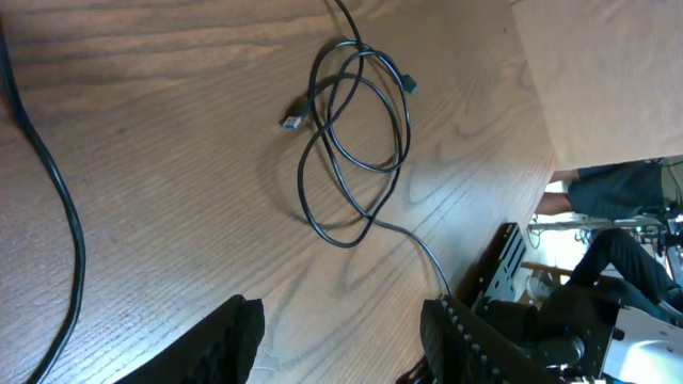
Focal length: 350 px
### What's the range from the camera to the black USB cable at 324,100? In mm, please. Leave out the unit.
350

